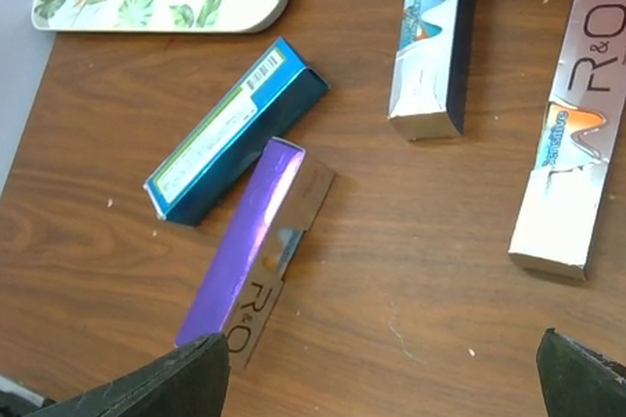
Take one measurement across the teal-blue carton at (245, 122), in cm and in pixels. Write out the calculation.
Actual size ≈ 18.9 cm
Endpoints: (157, 213), (304, 63)
Apparent size = √((304 − 157)² + (213 − 63)²) = 210 px
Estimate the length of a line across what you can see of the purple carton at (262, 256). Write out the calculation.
Actual size ≈ 5.5 cm
Endpoints: (223, 238), (286, 268)
Apparent size = √((286 − 223)² + (268 − 238)²) = 70 px
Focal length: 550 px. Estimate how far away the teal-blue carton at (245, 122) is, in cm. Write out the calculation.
Depth = focal length × actual size ÷ apparent size = 550 × 18.9 ÷ 210 = 49.5 cm
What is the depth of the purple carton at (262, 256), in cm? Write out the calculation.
Depth = focal length × actual size ÷ apparent size = 550 × 5.5 ÷ 70 = 43.2 cm
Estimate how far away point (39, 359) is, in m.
0.59
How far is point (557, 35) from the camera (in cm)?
39.9
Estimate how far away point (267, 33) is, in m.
0.54
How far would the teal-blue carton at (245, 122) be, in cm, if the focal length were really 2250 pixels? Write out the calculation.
Depth = focal length × actual size ÷ apparent size = 2250 × 18.9 ÷ 210 = 202.5 cm
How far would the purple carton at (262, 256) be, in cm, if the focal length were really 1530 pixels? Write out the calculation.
Depth = focal length × actual size ÷ apparent size = 1530 × 5.5 ÷ 70 = 120.2 cm
